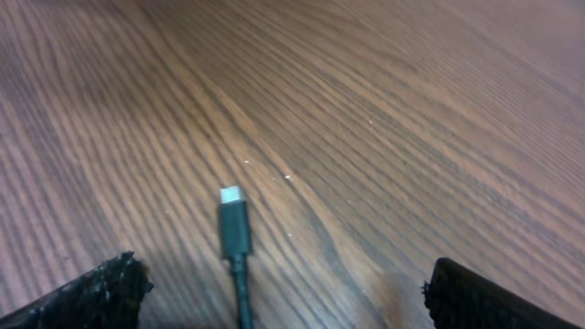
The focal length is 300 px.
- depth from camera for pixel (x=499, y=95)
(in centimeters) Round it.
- 20 centimeters
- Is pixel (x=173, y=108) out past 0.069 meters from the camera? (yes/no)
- Yes
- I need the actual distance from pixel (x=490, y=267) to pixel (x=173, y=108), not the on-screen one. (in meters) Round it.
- 0.16 meters
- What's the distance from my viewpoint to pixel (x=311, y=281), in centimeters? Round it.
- 11 centimeters
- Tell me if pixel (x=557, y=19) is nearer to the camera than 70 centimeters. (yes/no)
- Yes
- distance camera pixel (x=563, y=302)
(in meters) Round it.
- 0.13 meters
